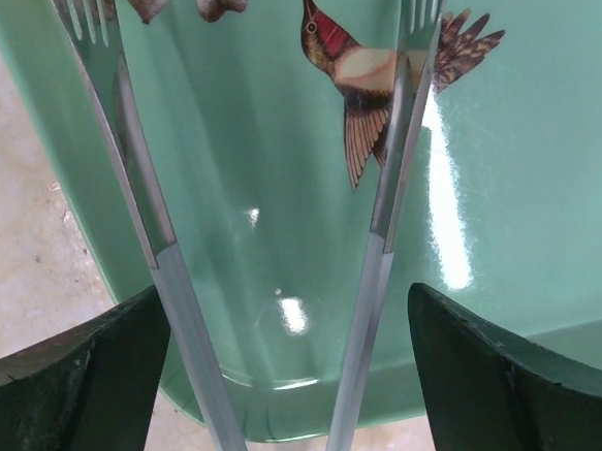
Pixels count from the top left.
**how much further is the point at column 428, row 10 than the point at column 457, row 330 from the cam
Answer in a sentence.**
The front-to-back separation from the point at column 457, row 330 back to the point at column 428, row 10 is 2.2 centimeters.

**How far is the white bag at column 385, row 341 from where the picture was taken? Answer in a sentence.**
I can't find the white bag in this picture.

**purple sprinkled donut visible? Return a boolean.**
false

